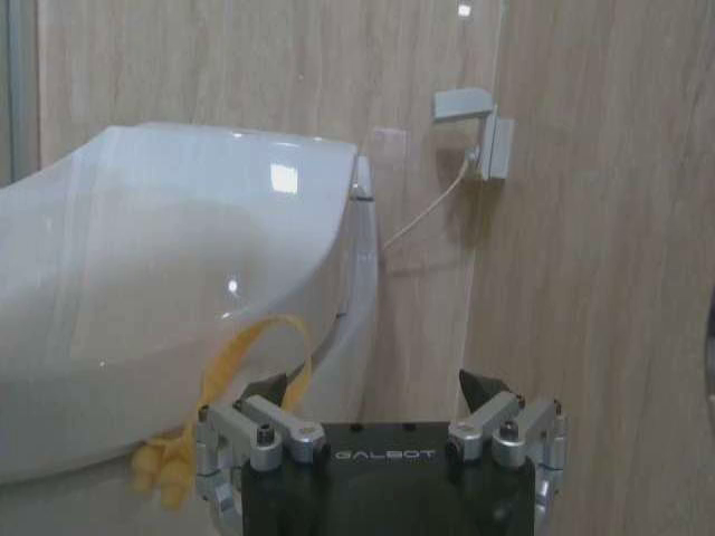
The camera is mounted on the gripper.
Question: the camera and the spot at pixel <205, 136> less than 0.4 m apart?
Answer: No

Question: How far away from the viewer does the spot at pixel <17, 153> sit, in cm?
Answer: 77.9 cm

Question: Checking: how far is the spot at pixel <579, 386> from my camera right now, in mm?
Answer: 354 mm

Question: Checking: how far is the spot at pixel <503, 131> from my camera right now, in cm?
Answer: 66.5 cm

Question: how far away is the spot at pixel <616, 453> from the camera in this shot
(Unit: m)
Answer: 0.294 m

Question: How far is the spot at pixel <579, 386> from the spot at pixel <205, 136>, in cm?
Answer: 50.2 cm

